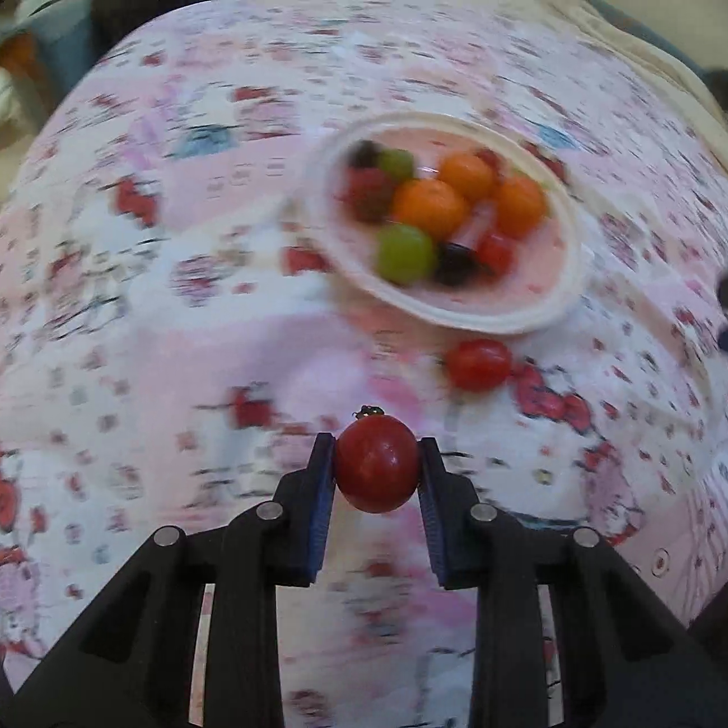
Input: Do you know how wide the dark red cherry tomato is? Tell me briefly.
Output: About 3.0 cm, judging by the image.
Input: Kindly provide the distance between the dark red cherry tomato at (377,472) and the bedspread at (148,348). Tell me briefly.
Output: approx 12.7 cm
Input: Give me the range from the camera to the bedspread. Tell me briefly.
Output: About 14.4 cm.
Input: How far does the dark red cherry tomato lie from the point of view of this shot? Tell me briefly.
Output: Around 10.0 cm.
